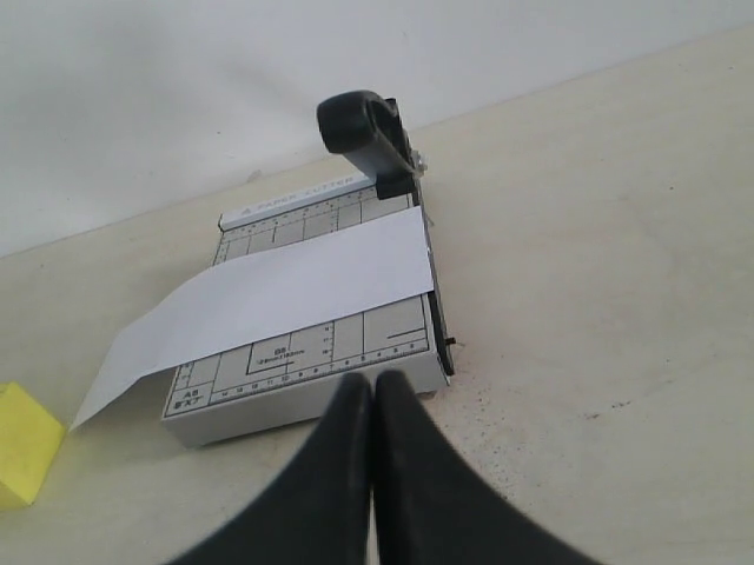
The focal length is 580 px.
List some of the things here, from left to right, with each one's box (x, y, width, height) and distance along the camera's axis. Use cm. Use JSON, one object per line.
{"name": "white paper sheet", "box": [72, 207, 362, 221], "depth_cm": 42.6}
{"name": "paper cutter", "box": [163, 91, 291, 355], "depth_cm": 34.8}

